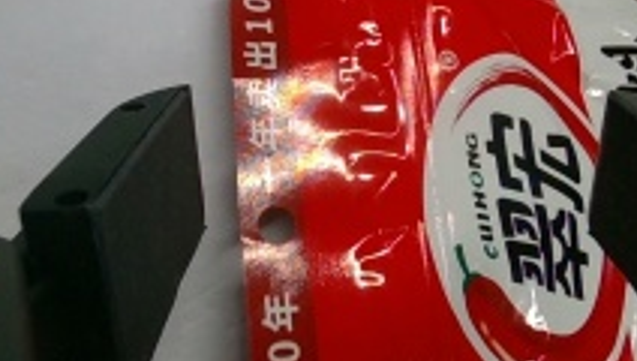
Estimate the depth separation of the packet at pixel column 500, row 275 relative to the surface at column 133, row 353. Answer in cm.
The packet at pixel column 500, row 275 sits 6.5 centimeters further back.
By what amount is the surface at column 371, row 151 deeper than the surface at column 19, row 326, in cm?
It's 8.0 centimeters deeper.
The surface at column 521, row 157 vs the surface at column 175, row 338: is the first one farther from the camera? Reply YES or NO.
YES
What's the straight distance from the packet at pixel column 500, row 275 over to the surface at column 521, row 157, in cm?
I'd say 3.0 centimeters.
How far is the surface at column 485, row 70 from where the picture was taken, in cm?
Its depth is about 16.0 centimeters.
How far from the surface at column 175, row 338 is the surface at column 19, row 326, in cm?
Roughly 6.9 centimeters.
What depth would a depth sensor at the camera report for the surface at column 482, row 109, in cm?
Close to 15.6 centimeters.
Please estimate how far the surface at column 482, row 109 lies from the surface at column 133, row 353. Answer in cm.
Around 10.5 centimeters, point to point.
